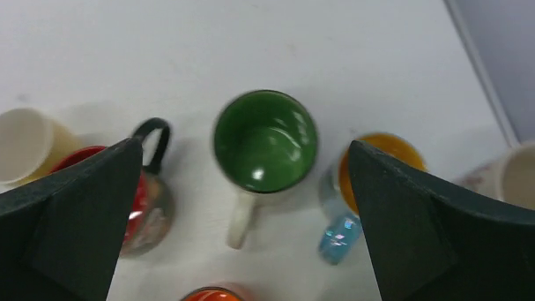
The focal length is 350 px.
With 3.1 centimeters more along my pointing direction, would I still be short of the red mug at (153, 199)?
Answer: Yep.
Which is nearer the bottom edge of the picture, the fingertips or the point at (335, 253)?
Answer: The point at (335, 253).
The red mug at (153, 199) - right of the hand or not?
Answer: Nope.
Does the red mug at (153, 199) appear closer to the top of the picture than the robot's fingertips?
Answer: Nope.
